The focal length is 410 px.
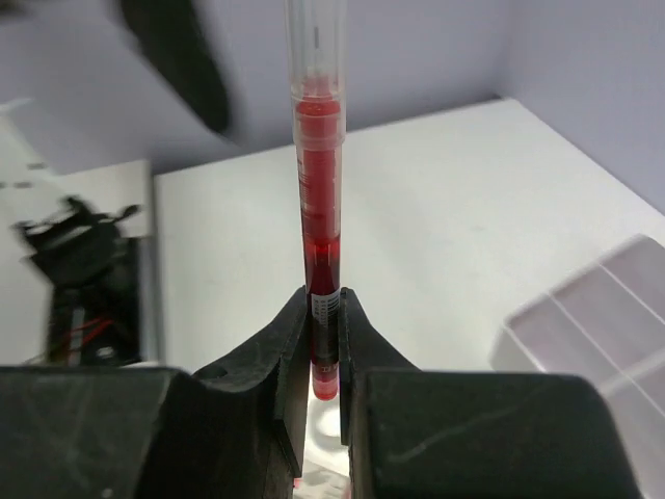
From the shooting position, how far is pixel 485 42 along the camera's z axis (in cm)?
76.5

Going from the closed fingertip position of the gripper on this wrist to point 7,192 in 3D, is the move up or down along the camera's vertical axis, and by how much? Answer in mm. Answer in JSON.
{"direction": "up", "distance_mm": 68}

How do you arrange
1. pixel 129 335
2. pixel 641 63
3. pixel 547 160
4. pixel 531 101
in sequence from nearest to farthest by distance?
pixel 129 335 → pixel 641 63 → pixel 547 160 → pixel 531 101

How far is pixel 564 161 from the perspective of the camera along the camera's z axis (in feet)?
2.237

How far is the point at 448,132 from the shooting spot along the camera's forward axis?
748 mm

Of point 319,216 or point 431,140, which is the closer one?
point 319,216

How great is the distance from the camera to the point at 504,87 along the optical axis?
85.1cm

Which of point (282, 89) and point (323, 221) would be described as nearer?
point (323, 221)

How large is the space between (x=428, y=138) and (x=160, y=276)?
50.2 cm

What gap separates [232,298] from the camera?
1.675ft

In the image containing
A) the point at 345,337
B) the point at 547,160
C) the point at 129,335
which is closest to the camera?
the point at 345,337

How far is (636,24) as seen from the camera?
1.830 ft

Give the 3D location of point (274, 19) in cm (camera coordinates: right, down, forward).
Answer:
(-10.1, -34.3, 61.0)

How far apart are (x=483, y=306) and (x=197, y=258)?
14.91 inches

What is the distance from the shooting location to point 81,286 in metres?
0.425

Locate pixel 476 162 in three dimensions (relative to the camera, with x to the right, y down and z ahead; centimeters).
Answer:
(22.7, -14.1, 68.6)

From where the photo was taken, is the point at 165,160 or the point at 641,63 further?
the point at 165,160

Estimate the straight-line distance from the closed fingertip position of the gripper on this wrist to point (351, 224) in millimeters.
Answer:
449

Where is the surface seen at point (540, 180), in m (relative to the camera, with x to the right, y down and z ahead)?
(0.319, -0.106, 0.649)

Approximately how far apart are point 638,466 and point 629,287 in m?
0.159

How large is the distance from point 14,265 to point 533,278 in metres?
0.696

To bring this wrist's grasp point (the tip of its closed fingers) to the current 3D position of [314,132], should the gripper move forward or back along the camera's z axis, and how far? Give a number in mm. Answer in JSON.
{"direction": "back", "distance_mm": 65}

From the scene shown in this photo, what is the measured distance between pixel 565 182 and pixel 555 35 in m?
0.263

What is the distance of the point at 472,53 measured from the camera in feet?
2.538

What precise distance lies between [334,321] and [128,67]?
0.637 meters

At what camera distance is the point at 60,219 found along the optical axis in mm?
391

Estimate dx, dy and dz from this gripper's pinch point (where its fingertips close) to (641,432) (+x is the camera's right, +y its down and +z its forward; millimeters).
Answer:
(256, 136, 187)
